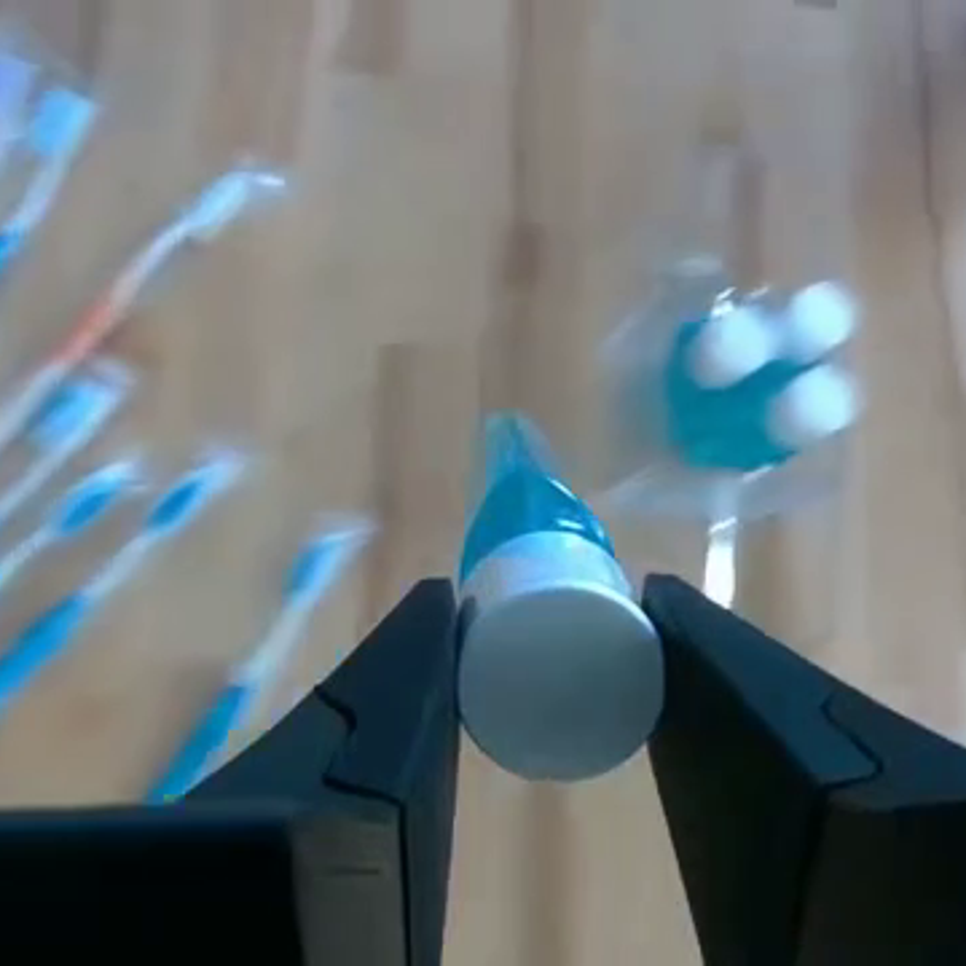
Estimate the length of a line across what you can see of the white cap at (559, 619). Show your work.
Physical size ≈ 2.9 cm
Opposite edges: (559, 532), (559, 779)
Size in the image = 779 - 532 = 247 px
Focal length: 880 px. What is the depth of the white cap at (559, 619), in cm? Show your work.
Distance = focal length * physical size / size in the image = 880 * 2.9 / 247 = 10.3 cm
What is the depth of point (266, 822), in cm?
3.5
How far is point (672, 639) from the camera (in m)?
0.090
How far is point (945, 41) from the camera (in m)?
0.455
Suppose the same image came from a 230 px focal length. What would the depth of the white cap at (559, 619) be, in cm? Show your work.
Distance = focal length * physical size / size in the image = 230 * 2.9 / 247 = 2.7 cm
